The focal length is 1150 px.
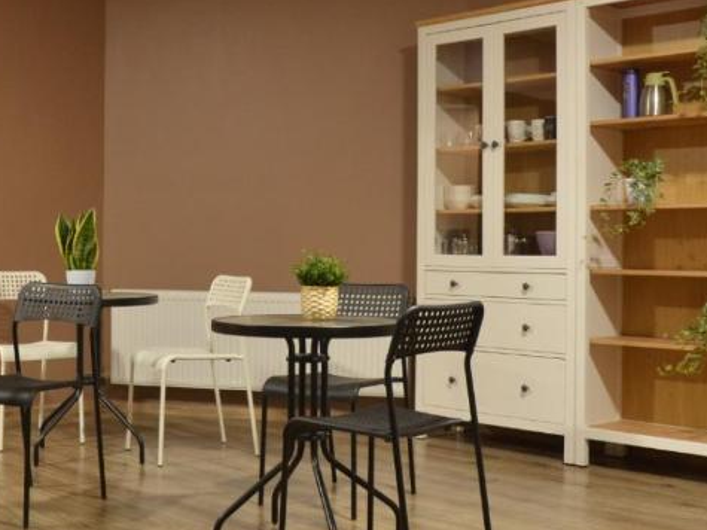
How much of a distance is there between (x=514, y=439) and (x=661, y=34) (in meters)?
2.04

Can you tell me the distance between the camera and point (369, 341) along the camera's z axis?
5.92 m

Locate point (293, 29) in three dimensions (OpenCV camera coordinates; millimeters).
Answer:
(-336, -1333, 6395)

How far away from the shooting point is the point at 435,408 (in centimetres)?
563

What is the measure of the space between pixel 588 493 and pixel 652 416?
0.88m

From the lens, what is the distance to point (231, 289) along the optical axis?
562 centimetres

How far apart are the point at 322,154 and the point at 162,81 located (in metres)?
1.11

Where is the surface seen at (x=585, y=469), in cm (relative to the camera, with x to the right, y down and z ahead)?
(99, 87, 506)

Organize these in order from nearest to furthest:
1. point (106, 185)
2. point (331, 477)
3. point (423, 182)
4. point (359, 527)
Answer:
1. point (359, 527)
2. point (331, 477)
3. point (423, 182)
4. point (106, 185)

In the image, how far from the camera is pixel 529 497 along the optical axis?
444 centimetres

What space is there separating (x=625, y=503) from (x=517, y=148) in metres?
1.71

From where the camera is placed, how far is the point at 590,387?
5.14 meters

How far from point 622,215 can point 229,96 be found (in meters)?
2.44

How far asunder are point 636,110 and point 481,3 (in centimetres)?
125

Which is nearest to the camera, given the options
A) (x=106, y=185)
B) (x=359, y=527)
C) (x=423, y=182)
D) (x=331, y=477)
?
(x=359, y=527)

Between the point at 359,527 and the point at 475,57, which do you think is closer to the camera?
the point at 359,527

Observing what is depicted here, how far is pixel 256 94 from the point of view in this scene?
6.48m

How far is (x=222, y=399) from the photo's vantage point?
656cm

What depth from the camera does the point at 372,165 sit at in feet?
20.4

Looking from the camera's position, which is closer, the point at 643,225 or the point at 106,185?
the point at 643,225

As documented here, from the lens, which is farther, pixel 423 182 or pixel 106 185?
pixel 106 185

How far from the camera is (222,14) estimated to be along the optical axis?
6.53 meters

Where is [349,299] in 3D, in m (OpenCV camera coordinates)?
(-0.02, 0.13, 4.36)
